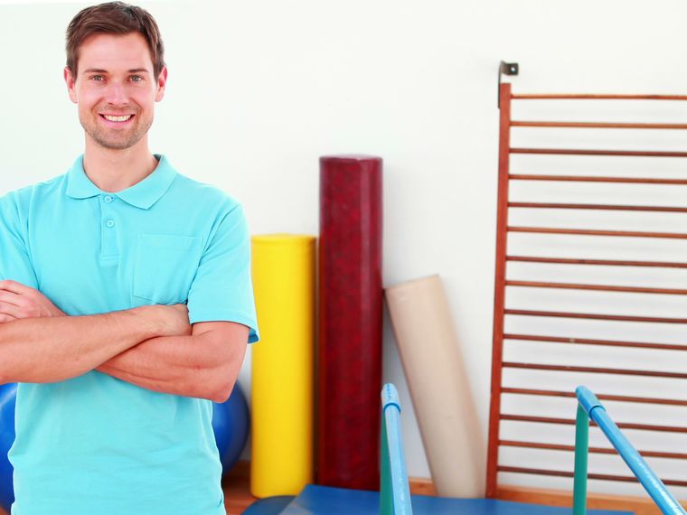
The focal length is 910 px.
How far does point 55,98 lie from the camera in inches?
149

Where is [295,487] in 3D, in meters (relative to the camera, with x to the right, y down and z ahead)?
(-0.18, 0.88, 3.45)

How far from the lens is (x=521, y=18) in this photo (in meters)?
3.34

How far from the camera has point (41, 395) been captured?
1.47 meters

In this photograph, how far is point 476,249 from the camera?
347 centimetres

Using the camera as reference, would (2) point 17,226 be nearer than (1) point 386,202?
Yes

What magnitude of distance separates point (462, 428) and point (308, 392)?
0.60 meters

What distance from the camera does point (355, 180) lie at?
3.29 metres

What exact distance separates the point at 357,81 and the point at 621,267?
1213 millimetres

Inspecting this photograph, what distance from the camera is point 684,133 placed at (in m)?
3.27

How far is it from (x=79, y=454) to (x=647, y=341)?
2484mm

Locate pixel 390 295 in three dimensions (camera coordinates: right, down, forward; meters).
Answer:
(0.18, 0.14, 3.40)

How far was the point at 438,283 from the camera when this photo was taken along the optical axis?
135 inches

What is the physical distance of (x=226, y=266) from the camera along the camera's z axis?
153 centimetres

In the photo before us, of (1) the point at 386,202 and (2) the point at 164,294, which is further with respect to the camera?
(1) the point at 386,202

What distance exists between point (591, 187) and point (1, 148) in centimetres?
245

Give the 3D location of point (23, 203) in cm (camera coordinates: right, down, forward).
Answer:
(-54, -9, 152)

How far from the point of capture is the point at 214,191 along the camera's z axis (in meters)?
1.57

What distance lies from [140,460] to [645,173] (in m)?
2.44

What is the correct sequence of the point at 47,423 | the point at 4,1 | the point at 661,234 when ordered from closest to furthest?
the point at 47,423 < the point at 661,234 < the point at 4,1

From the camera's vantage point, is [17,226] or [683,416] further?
[683,416]

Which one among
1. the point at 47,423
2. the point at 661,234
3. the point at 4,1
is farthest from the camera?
the point at 4,1

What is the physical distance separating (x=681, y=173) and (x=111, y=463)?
252 centimetres
